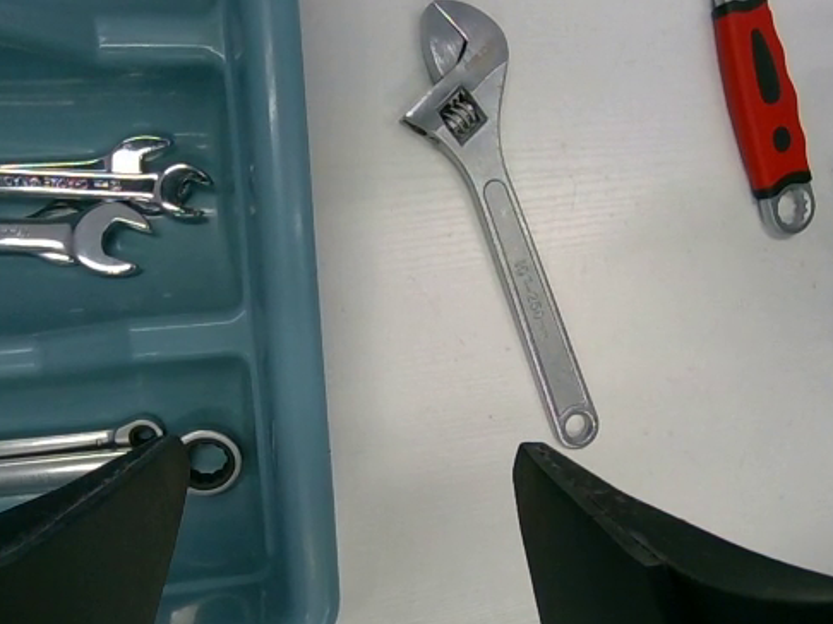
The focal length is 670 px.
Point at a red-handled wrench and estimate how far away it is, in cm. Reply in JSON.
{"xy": [761, 96], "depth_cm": 36.0}
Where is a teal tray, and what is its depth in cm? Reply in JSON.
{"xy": [29, 57], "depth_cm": 25.0}
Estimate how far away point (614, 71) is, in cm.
35.6
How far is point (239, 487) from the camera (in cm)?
33.6
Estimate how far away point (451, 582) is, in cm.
38.1
